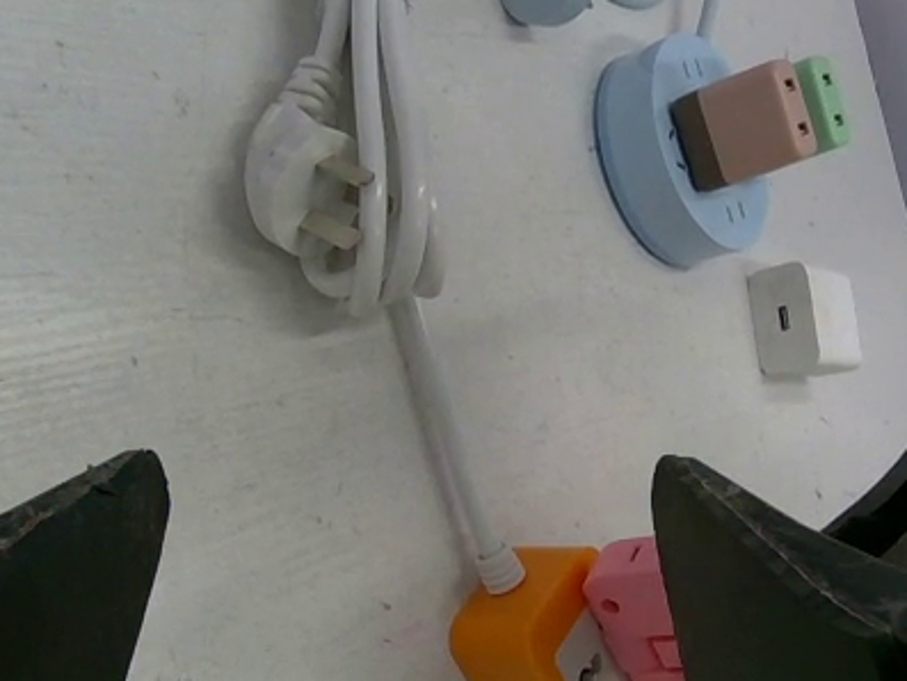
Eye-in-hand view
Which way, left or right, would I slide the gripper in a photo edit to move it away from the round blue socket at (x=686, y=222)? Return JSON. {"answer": "left"}
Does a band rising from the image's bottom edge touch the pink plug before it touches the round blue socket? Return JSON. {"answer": "yes"}
